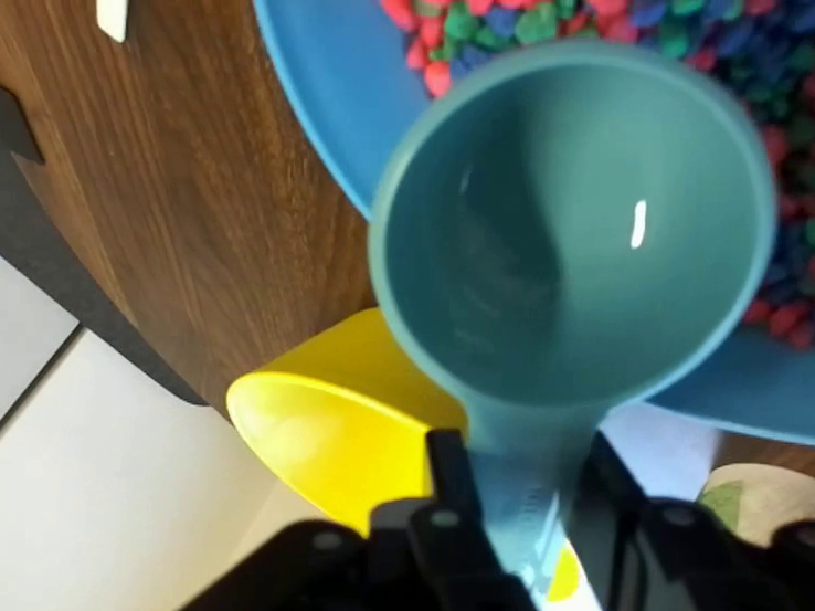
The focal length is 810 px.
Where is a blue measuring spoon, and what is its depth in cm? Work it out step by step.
Location: (571, 220)
Opposite edges: (387, 168), (679, 379)
Apparent span = √((679 - 387)² + (379 - 168)²) = 360 px
True span ≈ 5.9 cm
Depth = focal length · true span / apparent span = 810 · 5.9 / 360 = 13.3 cm
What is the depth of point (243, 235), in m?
0.378
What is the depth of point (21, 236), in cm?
153.6
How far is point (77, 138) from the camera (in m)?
0.382
